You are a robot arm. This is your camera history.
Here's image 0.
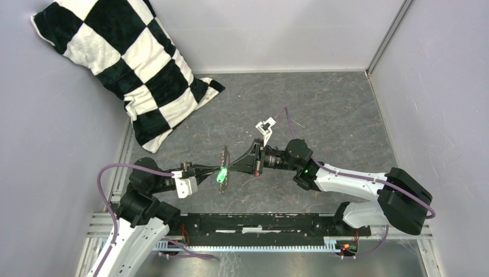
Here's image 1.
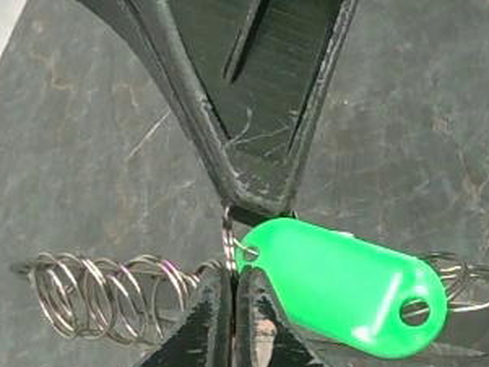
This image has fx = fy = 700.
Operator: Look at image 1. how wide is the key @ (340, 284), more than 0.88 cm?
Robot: Yes
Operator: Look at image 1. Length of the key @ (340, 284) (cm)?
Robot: Approximately 4.4 cm
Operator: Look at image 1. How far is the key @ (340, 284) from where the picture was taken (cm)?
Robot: Approximately 14.5 cm
